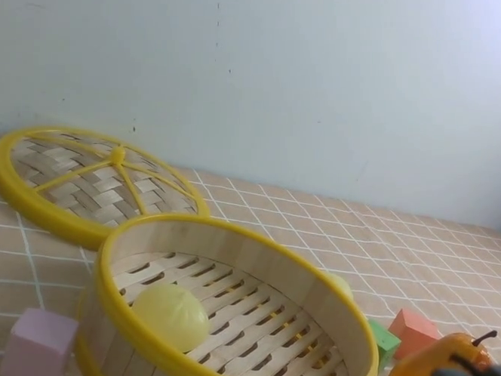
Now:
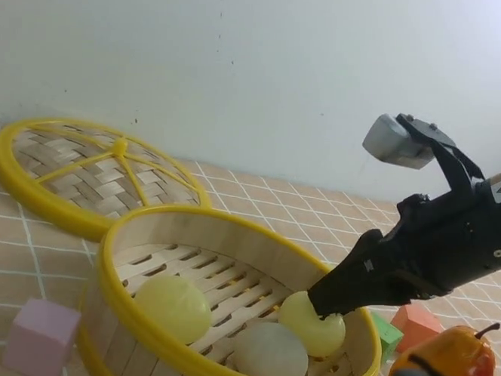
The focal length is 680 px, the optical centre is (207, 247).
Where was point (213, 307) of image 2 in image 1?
[211, 315]
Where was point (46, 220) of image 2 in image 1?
[44, 228]
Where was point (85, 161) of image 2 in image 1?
[83, 169]
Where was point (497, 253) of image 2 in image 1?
moved
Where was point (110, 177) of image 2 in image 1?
[108, 185]
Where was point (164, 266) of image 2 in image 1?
[161, 275]
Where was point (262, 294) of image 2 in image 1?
[259, 301]
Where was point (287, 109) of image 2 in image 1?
[285, 116]
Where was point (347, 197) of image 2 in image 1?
[345, 204]
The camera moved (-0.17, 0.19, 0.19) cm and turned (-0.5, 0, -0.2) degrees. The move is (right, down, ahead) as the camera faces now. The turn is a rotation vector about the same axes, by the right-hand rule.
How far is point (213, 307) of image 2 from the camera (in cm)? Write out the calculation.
In image 1: (211, 315)
Lens distortion: small
Corrected for the turn = (211, 315) rotated by (0.5, 0, 0.2) degrees = (211, 309)
Shift in x = 211 - 213 = -2 px, too small to triangulate
Estimated depth ≈ 53.2 cm
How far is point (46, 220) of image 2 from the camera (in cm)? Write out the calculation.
In image 1: (44, 228)
Lens distortion: small
Corrected for the turn = (44, 228) rotated by (0.5, 0, 0.2) degrees = (44, 221)
Shift in x = 44 - 46 = -2 px, too small to triangulate
Estimated depth ≈ 59.7 cm
